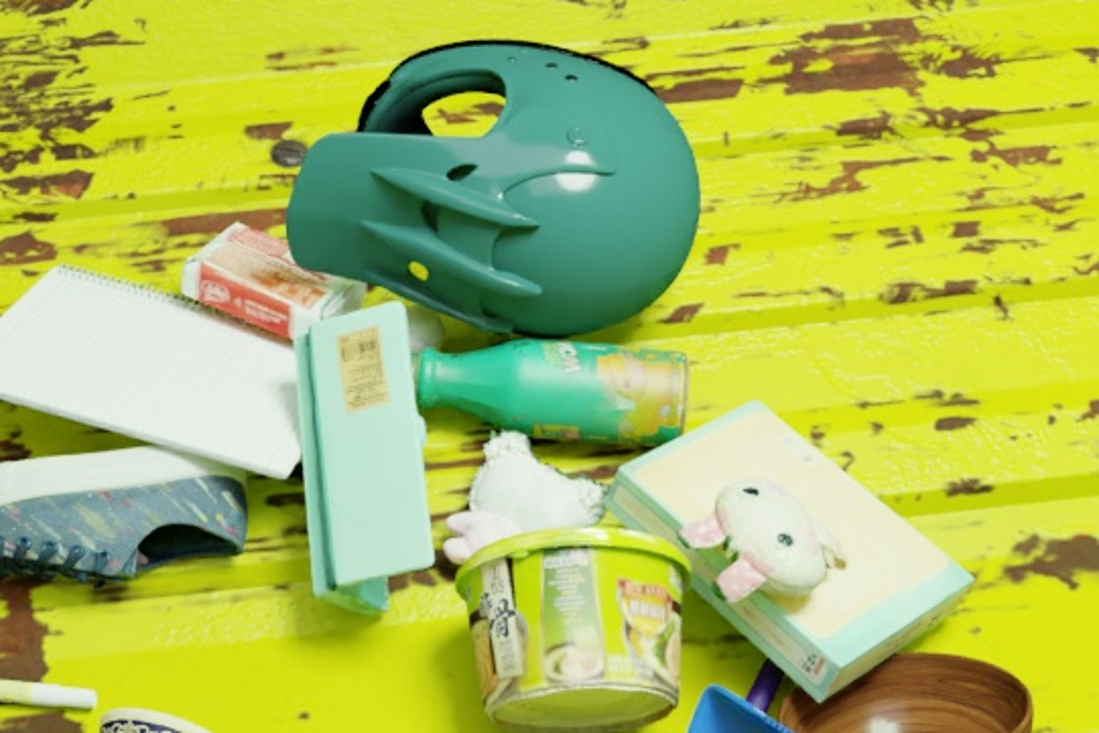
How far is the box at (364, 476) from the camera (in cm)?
120.6
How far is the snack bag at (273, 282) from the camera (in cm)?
133.7
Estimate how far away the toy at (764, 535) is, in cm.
113.4
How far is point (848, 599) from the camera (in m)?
1.177
